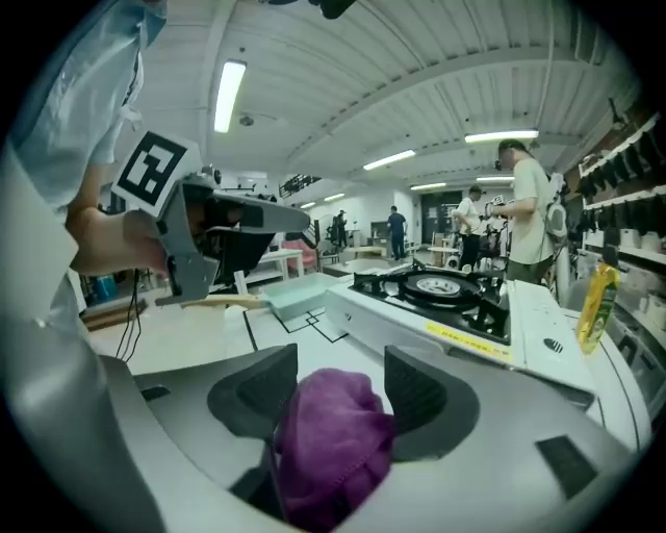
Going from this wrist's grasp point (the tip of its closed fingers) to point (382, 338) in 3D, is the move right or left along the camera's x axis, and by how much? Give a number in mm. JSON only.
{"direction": "right", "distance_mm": 63}

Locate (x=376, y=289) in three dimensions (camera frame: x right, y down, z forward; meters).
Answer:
(0.063, 0.032, 0.245)

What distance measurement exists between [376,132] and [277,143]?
2.057 m

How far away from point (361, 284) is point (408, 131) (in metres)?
3.720

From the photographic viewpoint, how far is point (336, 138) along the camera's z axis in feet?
9.019

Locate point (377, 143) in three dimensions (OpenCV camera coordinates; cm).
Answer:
(90.5, -283.0, 289.1)

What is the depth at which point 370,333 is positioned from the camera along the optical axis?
0.642ft

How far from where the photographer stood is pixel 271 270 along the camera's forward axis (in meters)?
3.695

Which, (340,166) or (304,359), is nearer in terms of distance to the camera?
(304,359)

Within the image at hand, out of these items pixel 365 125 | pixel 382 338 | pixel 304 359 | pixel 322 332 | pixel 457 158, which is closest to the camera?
pixel 382 338

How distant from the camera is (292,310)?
1.098 feet

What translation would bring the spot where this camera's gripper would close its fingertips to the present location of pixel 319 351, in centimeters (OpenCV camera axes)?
(-2.0, 8.1, 13.4)

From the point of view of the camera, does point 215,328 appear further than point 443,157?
No

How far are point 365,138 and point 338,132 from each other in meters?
0.628

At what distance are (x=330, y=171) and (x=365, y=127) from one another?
7.608ft

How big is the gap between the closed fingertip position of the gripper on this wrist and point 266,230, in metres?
0.102

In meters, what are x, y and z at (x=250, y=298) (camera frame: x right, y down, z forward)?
(-0.198, 0.065, 0.330)

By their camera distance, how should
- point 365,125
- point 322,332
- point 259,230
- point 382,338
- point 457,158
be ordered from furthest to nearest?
point 457,158, point 365,125, point 322,332, point 382,338, point 259,230

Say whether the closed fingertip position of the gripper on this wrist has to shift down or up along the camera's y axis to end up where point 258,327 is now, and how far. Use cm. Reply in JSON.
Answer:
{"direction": "down", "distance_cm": 7.0}

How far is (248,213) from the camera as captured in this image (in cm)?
11.2

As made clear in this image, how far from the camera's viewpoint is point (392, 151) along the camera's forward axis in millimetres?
3238

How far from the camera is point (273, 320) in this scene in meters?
0.332

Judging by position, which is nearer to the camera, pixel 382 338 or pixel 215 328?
pixel 382 338

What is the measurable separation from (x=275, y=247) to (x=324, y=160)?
10.387ft

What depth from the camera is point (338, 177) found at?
4695 mm

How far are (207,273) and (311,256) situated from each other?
3706 mm

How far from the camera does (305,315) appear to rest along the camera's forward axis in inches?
13.79
